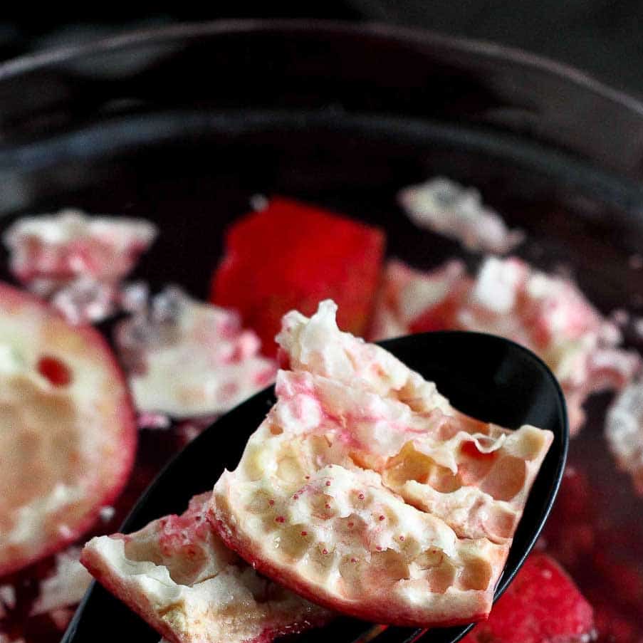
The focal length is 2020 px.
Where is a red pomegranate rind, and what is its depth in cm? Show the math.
Location: (199, 589)
Edge pixels: (94, 538), (299, 633)
Apparent span = √((299 − 94)² + (633 − 538)²) = 226 px
Physical span ≈ 4.1 cm
Depth = focal length × physical span / apparent span = 2020 × 4.1 / 226 = 36.6 cm
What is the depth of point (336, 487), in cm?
36.3
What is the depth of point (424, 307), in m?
0.467
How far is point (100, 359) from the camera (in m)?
0.455
